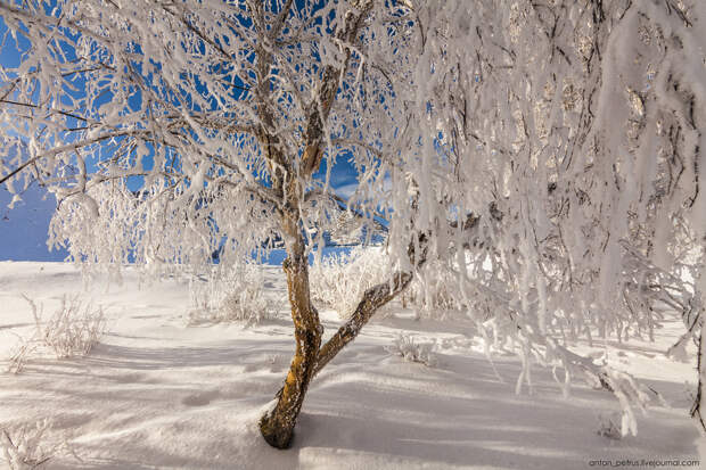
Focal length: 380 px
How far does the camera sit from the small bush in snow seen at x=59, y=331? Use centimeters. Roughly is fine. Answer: 427cm.
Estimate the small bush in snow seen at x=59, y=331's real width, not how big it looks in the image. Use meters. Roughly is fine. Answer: 1.21m.
